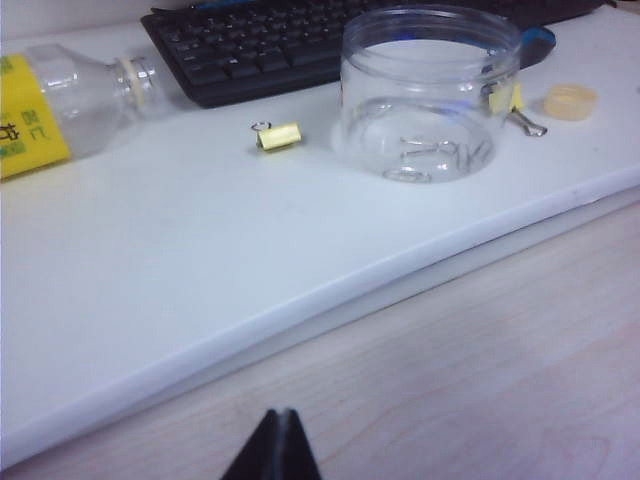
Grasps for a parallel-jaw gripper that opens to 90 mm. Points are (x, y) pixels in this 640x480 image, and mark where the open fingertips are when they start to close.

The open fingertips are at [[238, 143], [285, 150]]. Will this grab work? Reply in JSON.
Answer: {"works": false, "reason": "slips"}

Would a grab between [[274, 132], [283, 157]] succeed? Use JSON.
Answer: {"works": true}

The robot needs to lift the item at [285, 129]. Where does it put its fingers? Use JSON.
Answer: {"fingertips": [[264, 124], [290, 165]]}

